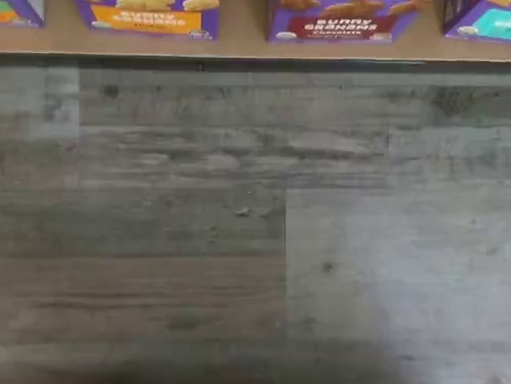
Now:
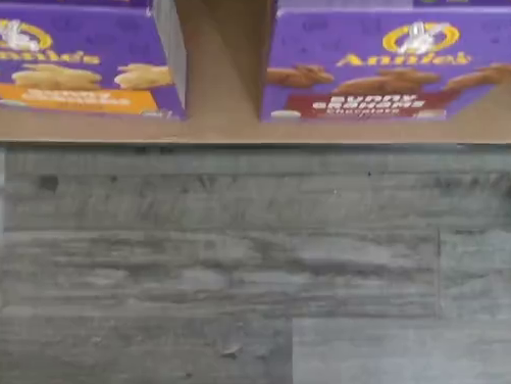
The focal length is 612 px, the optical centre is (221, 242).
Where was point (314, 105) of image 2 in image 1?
[306, 27]
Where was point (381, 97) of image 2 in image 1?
[349, 20]
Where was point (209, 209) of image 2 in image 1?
[227, 111]
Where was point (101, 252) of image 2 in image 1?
[149, 141]
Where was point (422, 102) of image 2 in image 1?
[375, 26]
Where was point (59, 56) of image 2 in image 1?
out of view
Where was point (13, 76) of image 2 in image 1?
[118, 0]
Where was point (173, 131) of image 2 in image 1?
[207, 48]
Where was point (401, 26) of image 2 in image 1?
out of view
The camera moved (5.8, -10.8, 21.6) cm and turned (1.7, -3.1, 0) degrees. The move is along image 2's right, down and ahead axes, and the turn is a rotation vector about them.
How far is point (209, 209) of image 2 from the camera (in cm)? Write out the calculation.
Match in image 1: (227, 111)
Lens distortion: small
Without the rotation = (227, 111) rotated by (-1.7, 3.1, 0) degrees = (260, 130)
Shift in y = 130 - 209 = -79 px
Pixels from centre = 130 - 242 = -112 px
Depth = (focal length × move down - pixels from centre × move ahead) / shift = (612 × (-10.8) - (-112) × 21.6) / (-79) = (-6609.6 - (-2419.2)) / (-79) = -4190.4 / (-79) = 53.0 cm
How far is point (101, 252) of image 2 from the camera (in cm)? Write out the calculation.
Match in image 1: (149, 141)
Lens distortion: small
Without the rotation = (149, 141) rotated by (-1.7, 3.1, 0) degrees = (183, 160)
Shift in y = 160 - 252 = -92 px
Pixels from centre = 160 - 242 = -82 px
Depth = (focal length × move down - pixels from centre × move ahead) / shift = (612 × (-10.8) - (-82) × 21.6) / (-92) = (-6609.6 - (-1771.2)) / (-92) = -4838.4 / (-92) = 52.6 cm
